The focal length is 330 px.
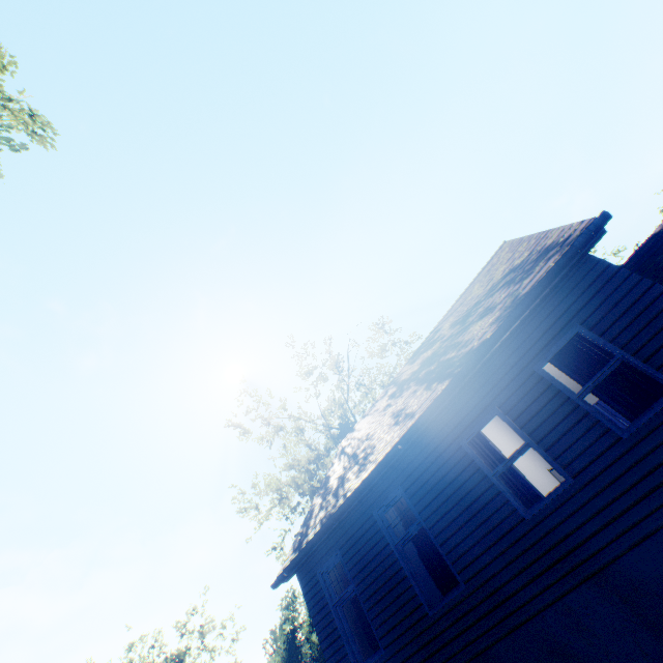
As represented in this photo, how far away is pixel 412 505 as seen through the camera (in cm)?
709

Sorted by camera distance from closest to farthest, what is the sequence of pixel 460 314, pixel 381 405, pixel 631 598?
pixel 631 598 → pixel 460 314 → pixel 381 405

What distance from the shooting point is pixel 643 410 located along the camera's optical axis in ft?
16.9

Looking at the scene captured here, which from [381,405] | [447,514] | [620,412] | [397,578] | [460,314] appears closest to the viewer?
[620,412]

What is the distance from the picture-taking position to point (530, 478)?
32.4ft

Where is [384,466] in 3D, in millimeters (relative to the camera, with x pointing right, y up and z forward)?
(1188, -3011, 7383)

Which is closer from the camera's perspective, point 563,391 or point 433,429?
point 563,391

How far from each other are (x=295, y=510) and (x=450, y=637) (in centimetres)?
1832

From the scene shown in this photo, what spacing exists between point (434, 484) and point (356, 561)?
2864mm

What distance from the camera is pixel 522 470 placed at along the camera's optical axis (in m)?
9.98

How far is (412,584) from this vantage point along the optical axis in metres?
6.70

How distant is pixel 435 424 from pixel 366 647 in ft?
17.7

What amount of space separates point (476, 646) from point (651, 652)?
2509 mm

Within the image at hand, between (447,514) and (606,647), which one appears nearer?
(606,647)

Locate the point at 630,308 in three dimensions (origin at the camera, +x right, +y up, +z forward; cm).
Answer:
(472, 37, 523)

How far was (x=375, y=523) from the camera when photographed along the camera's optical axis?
7637mm

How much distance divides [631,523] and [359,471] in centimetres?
532

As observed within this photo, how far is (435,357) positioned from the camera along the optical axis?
955 cm

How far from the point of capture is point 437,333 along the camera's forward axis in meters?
12.1

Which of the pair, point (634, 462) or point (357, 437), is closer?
point (634, 462)

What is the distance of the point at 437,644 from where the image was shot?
614 centimetres

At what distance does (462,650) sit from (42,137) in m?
14.5

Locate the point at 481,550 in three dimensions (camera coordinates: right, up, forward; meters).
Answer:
(2.70, -3.95, 5.97)
